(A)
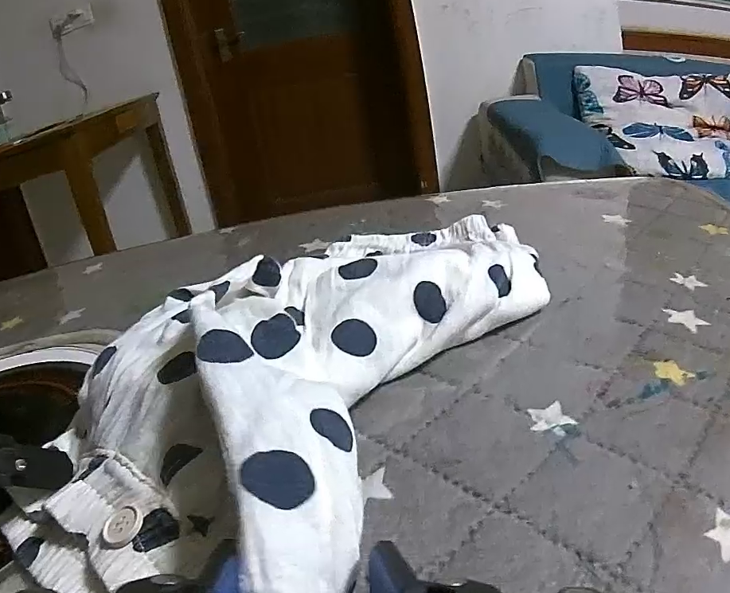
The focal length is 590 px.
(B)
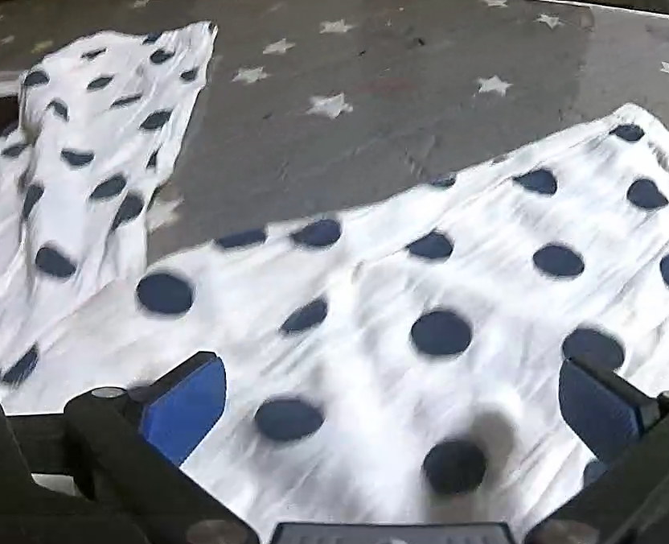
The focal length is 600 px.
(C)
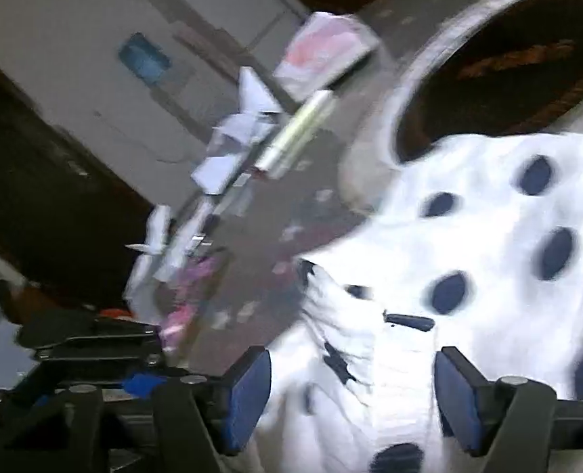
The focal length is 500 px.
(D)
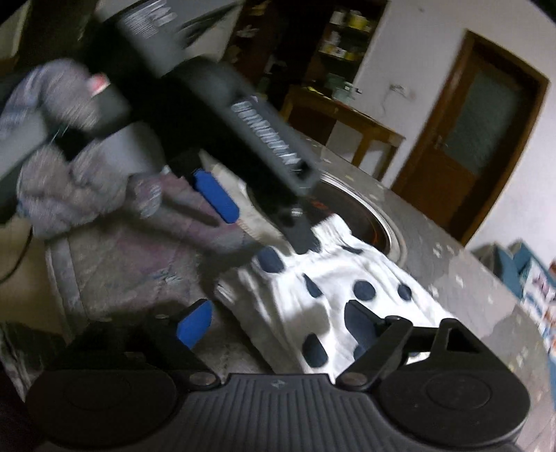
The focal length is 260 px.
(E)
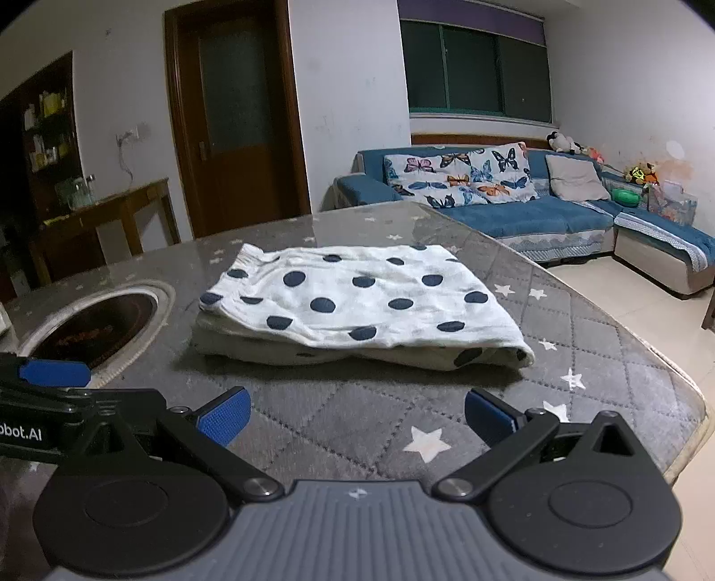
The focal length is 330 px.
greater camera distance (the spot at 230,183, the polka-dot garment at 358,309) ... The spot at 230,183
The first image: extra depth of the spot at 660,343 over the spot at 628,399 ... 38 millimeters
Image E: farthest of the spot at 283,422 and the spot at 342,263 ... The spot at 342,263
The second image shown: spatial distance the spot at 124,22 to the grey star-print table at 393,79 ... 286 millimeters
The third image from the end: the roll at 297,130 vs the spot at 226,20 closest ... The roll at 297,130
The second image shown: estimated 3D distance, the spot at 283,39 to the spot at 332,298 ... 262 millimeters
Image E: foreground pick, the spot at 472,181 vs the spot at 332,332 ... The spot at 332,332
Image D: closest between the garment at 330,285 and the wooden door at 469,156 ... The garment
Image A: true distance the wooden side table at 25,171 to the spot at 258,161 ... 1106 millimeters
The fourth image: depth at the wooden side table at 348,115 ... 1525 millimeters
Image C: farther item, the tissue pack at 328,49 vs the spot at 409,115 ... The tissue pack at 328,49
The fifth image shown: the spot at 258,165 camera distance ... 2235 millimeters
